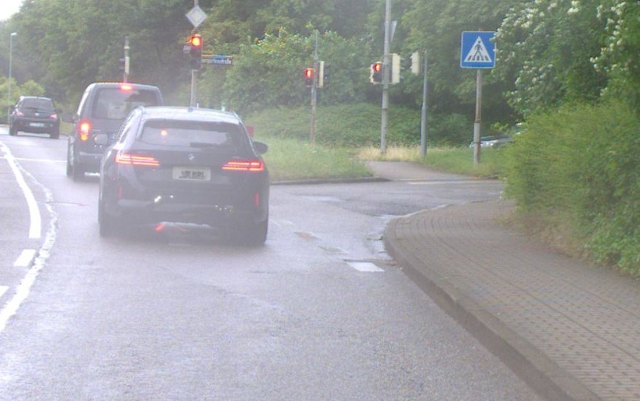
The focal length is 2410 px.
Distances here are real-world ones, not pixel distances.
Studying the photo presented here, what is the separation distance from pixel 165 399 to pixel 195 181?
44.9 feet

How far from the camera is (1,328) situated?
16.3 meters

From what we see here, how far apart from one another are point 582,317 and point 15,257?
8.45 m

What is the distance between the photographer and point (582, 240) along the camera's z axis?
24248 millimetres

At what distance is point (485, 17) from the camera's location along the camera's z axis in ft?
189

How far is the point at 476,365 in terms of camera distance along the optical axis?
14.7m

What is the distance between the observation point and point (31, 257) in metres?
23.7

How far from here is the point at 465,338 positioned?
1624 centimetres

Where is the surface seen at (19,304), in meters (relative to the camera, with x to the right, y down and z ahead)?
(-2.26, 0.78, 18.18)

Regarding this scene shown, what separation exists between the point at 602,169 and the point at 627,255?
295cm

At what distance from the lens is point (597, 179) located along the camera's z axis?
25186mm

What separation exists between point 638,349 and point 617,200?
9.99 m

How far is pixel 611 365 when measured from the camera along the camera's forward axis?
13.5 meters

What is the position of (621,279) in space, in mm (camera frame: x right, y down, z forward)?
(2624, 682, 20955)

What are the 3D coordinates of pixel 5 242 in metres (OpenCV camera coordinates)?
(-3.39, 0.45, 26.10)

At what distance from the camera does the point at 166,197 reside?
26298 mm
